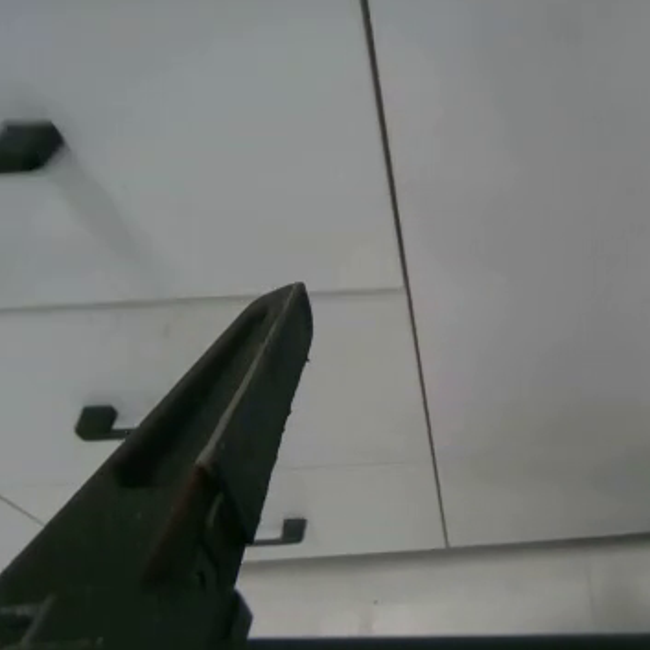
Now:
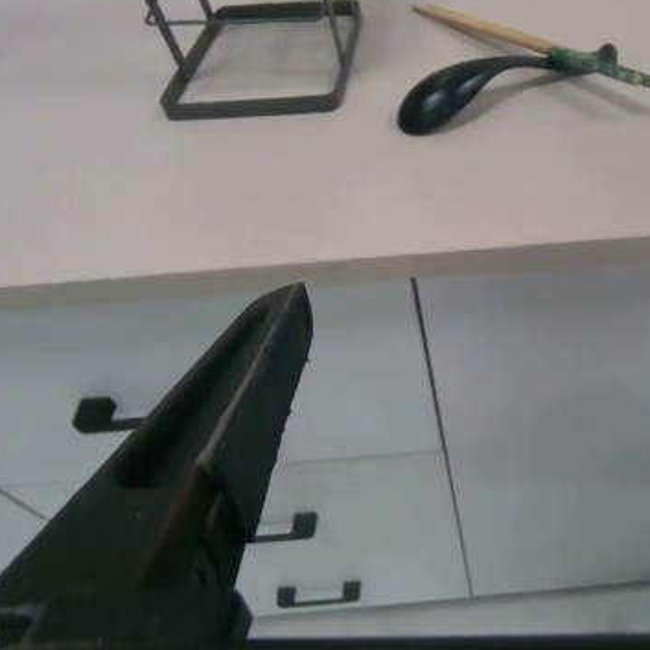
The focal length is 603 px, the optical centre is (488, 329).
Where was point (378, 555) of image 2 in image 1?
[323, 474]
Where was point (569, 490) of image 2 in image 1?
[579, 375]
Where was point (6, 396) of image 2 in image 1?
out of view
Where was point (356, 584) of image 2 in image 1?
[300, 523]
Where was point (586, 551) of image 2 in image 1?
[591, 482]
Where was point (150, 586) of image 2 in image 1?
on the gripper
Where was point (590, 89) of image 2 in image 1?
out of view
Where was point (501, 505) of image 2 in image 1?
[486, 395]
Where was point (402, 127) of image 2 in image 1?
out of view
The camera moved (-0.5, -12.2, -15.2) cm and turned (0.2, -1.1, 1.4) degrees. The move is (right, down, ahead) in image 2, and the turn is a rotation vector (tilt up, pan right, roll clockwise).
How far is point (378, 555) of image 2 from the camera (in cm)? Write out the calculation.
Same point in image 1: (323, 474)
Lens distortion: small
Without the rotation = (323, 474) rotated by (-0.2, 1.1, -1.4) degrees = (339, 479)
Shift in y = 479 − 555 = -76 px
Pixels from centre = 479 − 329 = 150 px
Depth = (focal length × move down − pixels from centre × move ahead) / shift = (603 × (-12.2) − 150 × (-15.2)) / (-76) = (-7356.6 − (-2280)) / (-76) = -5076.6 / (-76) = 66.8 cm
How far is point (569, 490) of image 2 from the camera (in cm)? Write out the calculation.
Same point in image 1: (579, 375)
Lens distortion: small
Without the rotation = (579, 375) rotated by (-0.2, 1.1, -1.4) degrees = (592, 375)
Shift in y = 375 − 490 = -115 px
Pixels from centre = 375 − 329 = 46 px
Depth = (focal length × move down − pixels from centre × move ahead) / shift = (603 × (-12.2) − 46 × (-15.2)) / (-115) = (-7356.6 − (-699.2)) / (-115) = -6657.4 / (-115) = 57.9 cm
